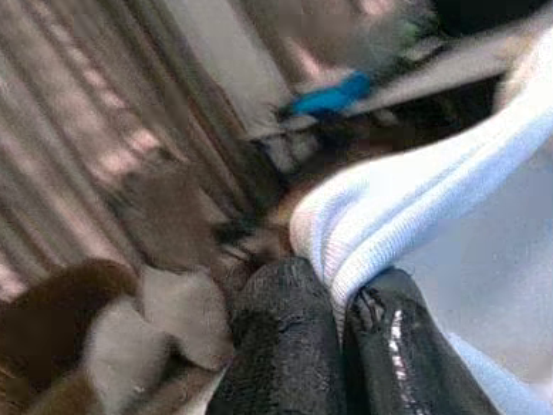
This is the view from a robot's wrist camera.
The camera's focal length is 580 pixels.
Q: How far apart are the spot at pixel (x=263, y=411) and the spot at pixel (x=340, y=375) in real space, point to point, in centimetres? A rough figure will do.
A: approx 1 centimetre
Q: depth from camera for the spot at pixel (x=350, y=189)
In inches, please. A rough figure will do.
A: About 4 inches from the camera.
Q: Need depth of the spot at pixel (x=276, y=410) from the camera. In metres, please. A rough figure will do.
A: Close to 0.06 metres.
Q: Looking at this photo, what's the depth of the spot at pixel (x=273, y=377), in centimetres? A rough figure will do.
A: I'd estimate 6 centimetres.
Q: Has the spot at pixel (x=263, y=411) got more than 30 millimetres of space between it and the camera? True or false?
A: true
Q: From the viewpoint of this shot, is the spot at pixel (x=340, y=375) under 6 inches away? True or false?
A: true
